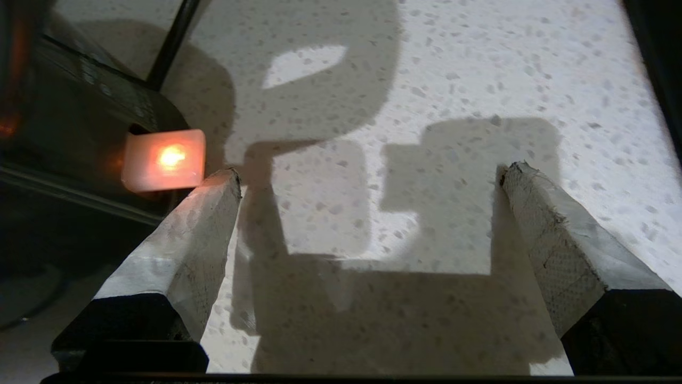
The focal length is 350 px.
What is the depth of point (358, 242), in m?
0.13
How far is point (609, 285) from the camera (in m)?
0.07
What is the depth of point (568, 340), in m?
0.09
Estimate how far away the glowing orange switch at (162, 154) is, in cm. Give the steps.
Actual size ≈ 1.8 cm
Opposite edges: (161, 132), (165, 190)
Size in the image = √((165 - 161)² + (190 - 132)²) = 58 px
Depth = focal length · actual size / size in the image = 350 · 1.8 / 58 = 10.9 cm
